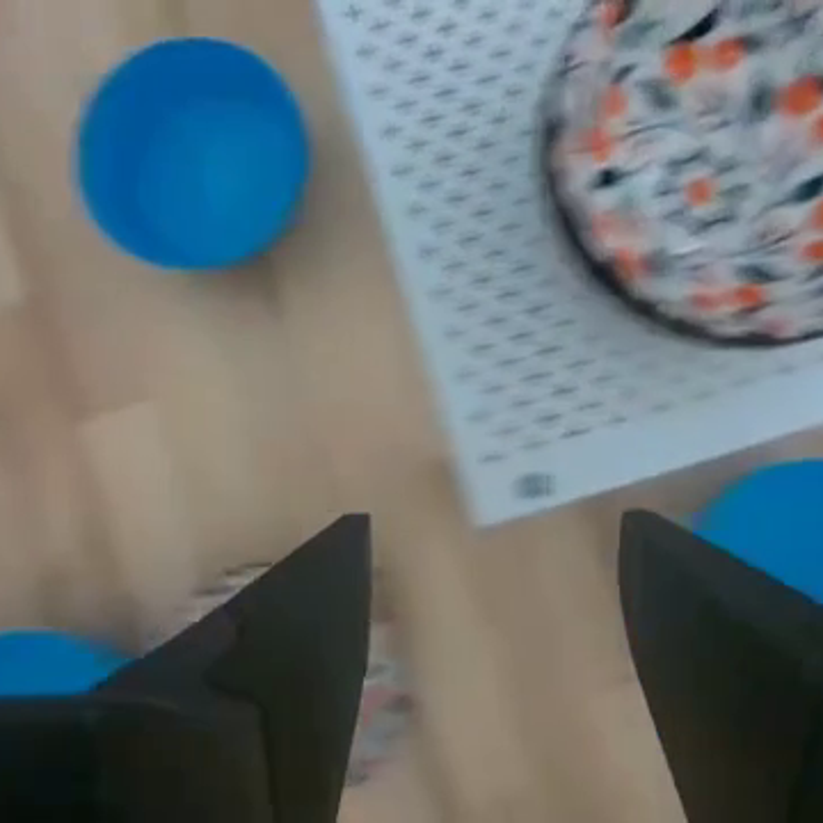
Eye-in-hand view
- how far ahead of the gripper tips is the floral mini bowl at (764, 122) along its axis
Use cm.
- About 16.0 cm, forward only.
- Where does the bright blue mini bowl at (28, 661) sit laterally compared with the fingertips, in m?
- 0.229 m left, approximately.
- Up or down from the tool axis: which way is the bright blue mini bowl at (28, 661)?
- Move down.
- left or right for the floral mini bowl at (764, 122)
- Right, judging by the image.
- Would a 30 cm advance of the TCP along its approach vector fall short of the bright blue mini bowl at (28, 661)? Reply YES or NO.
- NO
